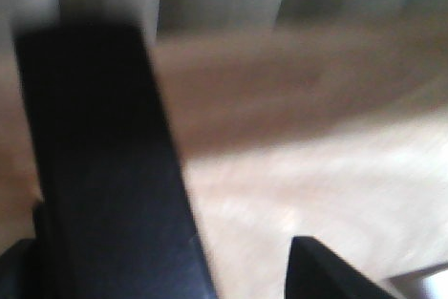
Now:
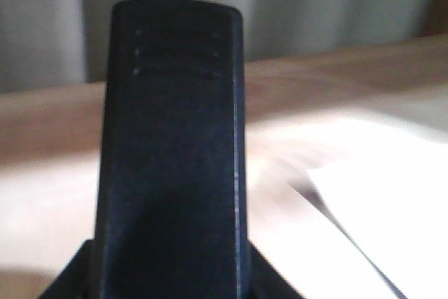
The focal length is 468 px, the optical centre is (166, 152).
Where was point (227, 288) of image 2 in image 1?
moved
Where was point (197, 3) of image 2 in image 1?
moved
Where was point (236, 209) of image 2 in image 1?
moved
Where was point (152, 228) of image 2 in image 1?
moved
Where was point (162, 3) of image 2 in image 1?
moved
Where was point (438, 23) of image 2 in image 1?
out of view
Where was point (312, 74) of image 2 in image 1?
[393, 53]
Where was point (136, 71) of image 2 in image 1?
moved
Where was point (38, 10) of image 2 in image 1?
out of view
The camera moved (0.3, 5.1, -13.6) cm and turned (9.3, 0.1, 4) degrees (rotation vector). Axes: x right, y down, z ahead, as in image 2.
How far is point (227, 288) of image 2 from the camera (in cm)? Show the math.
Match in image 1: it moved, so can't triangulate
Depth by eye ≈ 8.8 cm
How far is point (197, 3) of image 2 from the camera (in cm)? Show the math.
Match in image 1: it moved, so can't triangulate
Depth by eye ≈ 11.0 cm
